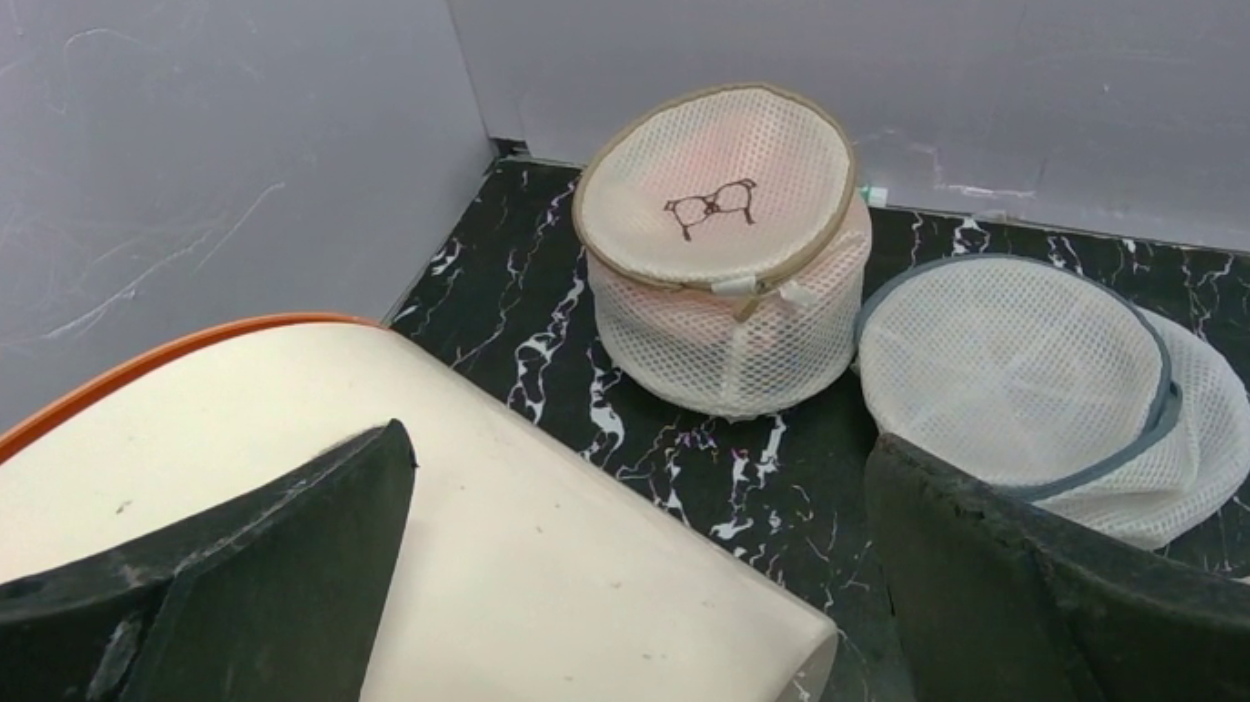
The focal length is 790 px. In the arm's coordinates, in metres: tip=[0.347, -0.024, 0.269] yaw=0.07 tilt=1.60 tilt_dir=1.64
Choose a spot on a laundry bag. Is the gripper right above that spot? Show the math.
Laundry bag: pixel (719, 213)
Where the gripper would land: (649, 541)
Gap right in the image ≈ 0.031 m
Gap up in the image ≈ 0.282 m
Image right, in the arm's axes = (cos(yaw), sin(yaw)) = (cos(0.07), sin(0.07)) = (0.998, 0.070)
Image up, in the arm's axes = (-sin(yaw), cos(yaw)) = (-0.070, 0.998)
Move = gap right × image right + gap up × image up = 0.031 × (0.998, 0.070) + 0.282 × (-0.070, 0.998) = (0.011, 0.284) m
New position = tip + move = (0.347, -0.024) + (0.011, 0.284) = (0.358, 0.260) m
Distance to move = √(0.011² + 0.284²) = 0.284 m
Lined up (within 0.02 m)? 0.284 ≥ 0.02, so no
